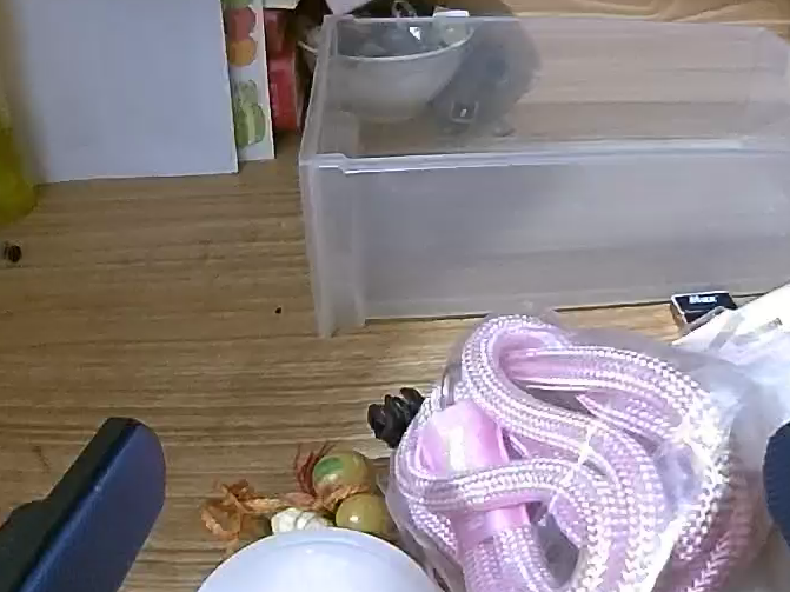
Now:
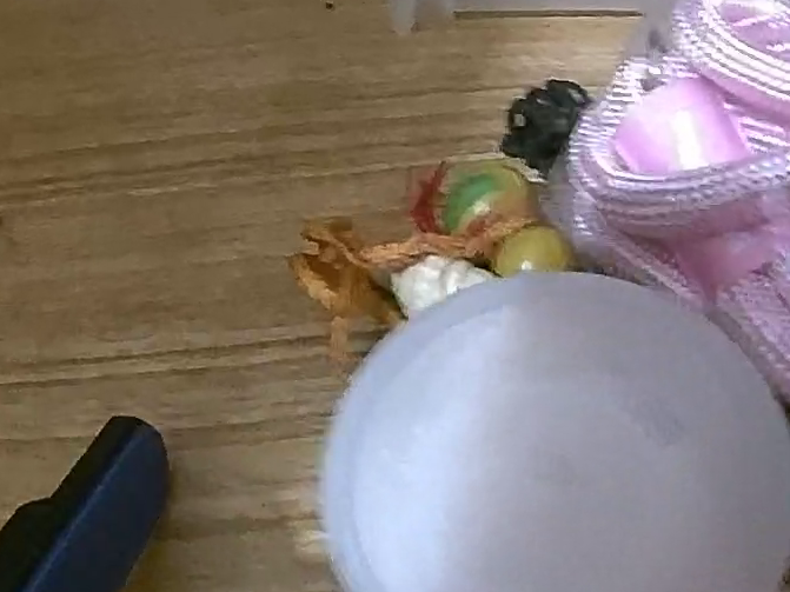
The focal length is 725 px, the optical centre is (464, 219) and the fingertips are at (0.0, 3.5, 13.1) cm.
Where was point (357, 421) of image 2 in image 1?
out of view
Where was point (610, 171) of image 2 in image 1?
[413, 463]
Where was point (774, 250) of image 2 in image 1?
[494, 529]
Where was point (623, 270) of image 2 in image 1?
[411, 529]
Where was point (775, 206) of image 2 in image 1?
[489, 503]
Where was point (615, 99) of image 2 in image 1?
[425, 411]
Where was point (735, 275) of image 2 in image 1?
[474, 542]
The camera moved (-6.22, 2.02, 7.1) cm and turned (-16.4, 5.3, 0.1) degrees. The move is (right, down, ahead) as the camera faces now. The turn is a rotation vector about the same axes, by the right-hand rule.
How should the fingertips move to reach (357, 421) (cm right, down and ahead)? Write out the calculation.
Match in image 1: out of view, so can't triangulate
Depth ≈ 9.2 cm
Right of the camera = (x − centre x) × depth / focal length = (357 − 464) × 9.2 / 725 = -1.4 cm
Down from the camera = (y − centre y) × depth / focal length = (421 − 219) × 9.2 / 725 = 2.6 cm
Offset = (right, down, depth) − fingertips = (-1.4, 2.6, 9.2) − (0.0, 3.5, 13.1) = (-1.4, -0.9, -3.9) cm
Would closing now pinch that exact spot? maybe
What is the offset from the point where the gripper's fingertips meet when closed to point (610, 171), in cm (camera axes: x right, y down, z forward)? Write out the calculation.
Match in image 1: (413, 463)
Lens distortion: small
With the camera's turn undone = (413, 463) rotated by (16.4, -5.3, -0.1) degrees = (349, 248)
Disparity in x = 349 − 610 = -261 px
Pixels from centre = 349 − 464 = -115 px
Depth = (focal length × move right − pixels from centre × move ahead) / disparity = (725 × (-6.22) − (-115) × 7.1) / (-261) = (-4509.5 − (-816.5)) / (-261) = -3693 / (-261) = 14.1 cm
Right of the camera = (x − centre x) × depth / focal length = (610 − 464) × 14.1 / 725 = 2.8 cm
Down from the camera = (y − centre y) × depth / focal length = (171 − 219) × 14.1 / 725 = -0.9 cm
Offset = (right, down, depth) − fingertips = (2.8, -0.9, 14.1) − (0.0, 3.5, 13.1) = (2.8, -4.4, 1.0) cm
Would closing now pinch that exact spot? no
